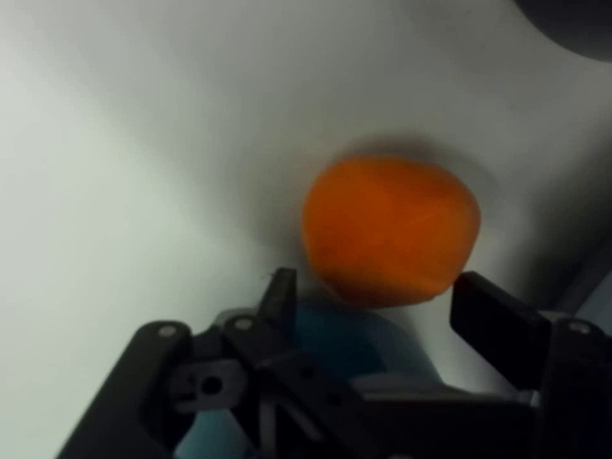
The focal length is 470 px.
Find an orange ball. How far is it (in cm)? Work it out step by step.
Position in the image: (391, 215)
Opposite edges: (303, 227), (475, 237)
Apparent span = √((475 − 303)² + (237 − 227)²) = 172 px
Physical span ≈ 5.8 cm
Distance from the camera = focal length × physical span ÷ apparent span = 470 × 5.8 ÷ 172 = 15.8 cm
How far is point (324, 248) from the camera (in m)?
0.159
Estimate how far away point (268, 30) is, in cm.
16.1
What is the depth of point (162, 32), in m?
0.160
